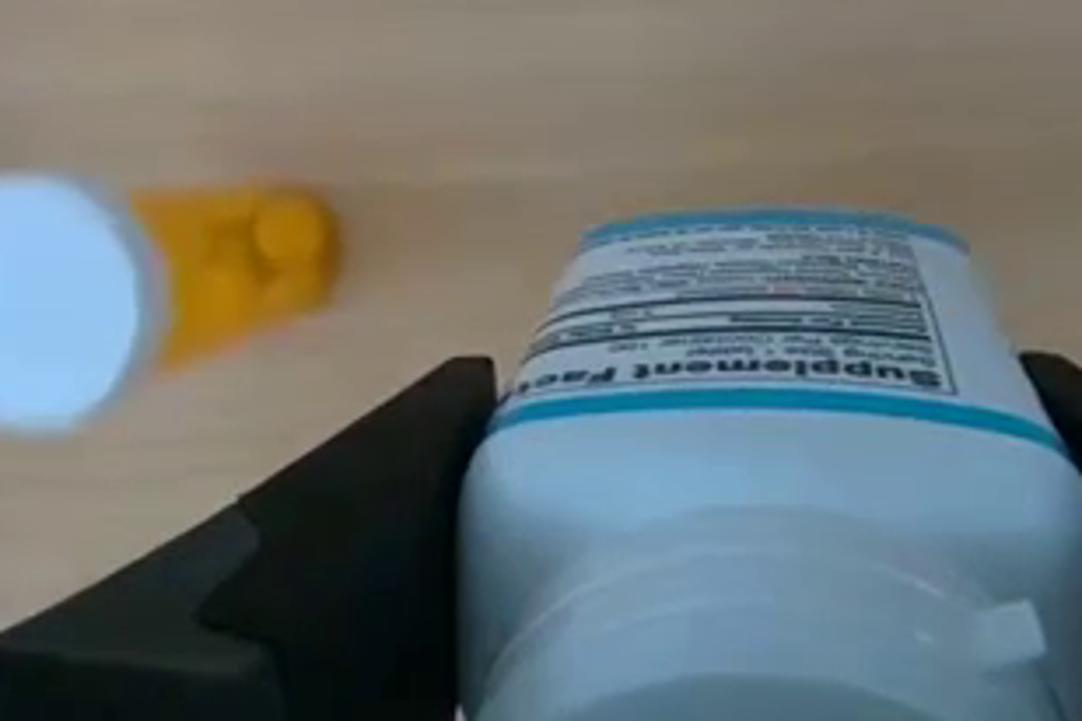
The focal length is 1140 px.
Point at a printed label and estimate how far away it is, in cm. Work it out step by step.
Location: (779, 309)
Endpoints: (548, 315), (993, 319)
Apparent size = √((993 − 548)² + (319 − 315)²) = 445 px
Actual size ≈ 4.0 cm
Distance = focal length × actual size / apparent size = 1140 × 4.0 / 445 = 10.2 cm
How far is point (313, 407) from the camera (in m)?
0.178
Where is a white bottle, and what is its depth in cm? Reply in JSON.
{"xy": [786, 544], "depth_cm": 7.1}
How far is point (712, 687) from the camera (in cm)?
6.3
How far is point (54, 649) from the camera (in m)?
0.043
